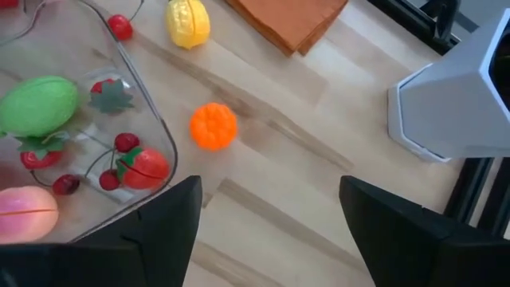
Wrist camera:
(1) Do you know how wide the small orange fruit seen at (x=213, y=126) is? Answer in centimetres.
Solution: 5.1 cm.
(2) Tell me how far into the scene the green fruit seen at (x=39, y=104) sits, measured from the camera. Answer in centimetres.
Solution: 23.8 cm.
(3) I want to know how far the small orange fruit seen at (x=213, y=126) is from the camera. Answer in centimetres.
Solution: 27.5 cm.
